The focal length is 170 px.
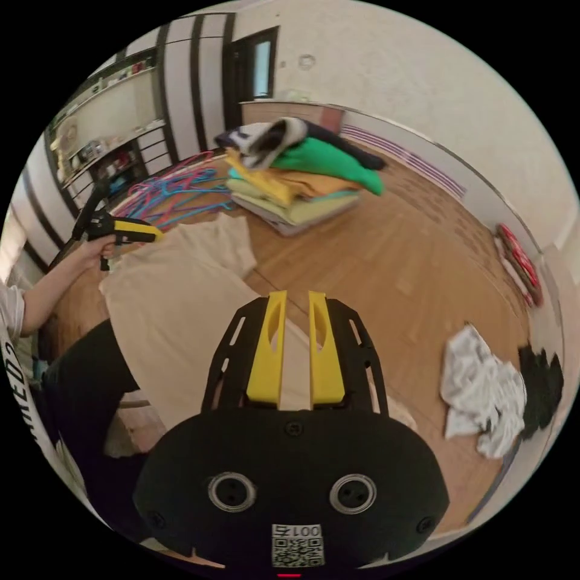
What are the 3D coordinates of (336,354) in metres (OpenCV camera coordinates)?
(0.021, 0.028, 0.074)

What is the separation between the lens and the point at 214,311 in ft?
0.83

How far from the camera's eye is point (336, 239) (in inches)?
14.73

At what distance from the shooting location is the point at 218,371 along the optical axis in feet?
0.22

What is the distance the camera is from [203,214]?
1.271ft

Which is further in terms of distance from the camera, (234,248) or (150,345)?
(234,248)

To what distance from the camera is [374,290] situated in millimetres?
315

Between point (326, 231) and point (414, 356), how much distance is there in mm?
329

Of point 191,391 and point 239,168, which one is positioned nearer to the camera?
point 191,391

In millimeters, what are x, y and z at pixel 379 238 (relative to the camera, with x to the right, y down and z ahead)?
(234, -146, 398)

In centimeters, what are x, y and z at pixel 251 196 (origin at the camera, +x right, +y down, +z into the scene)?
(-9.2, -22.9, 35.1)

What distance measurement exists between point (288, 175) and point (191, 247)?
23.5 centimetres

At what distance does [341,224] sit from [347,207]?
8.4 centimetres

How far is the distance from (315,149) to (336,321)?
0.712ft

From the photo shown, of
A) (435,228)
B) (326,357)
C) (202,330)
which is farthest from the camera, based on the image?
(435,228)

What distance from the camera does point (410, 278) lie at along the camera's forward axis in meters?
0.34

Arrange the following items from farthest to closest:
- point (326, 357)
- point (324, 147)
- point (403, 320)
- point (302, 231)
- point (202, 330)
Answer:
point (302, 231) → point (403, 320) → point (202, 330) → point (324, 147) → point (326, 357)

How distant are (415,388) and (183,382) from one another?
0.38 metres

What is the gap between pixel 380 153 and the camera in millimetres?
991

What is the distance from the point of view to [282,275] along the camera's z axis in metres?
0.31

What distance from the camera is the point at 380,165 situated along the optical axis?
30.1 cm

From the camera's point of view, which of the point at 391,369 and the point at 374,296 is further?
the point at 374,296

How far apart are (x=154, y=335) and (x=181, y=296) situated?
8.2cm
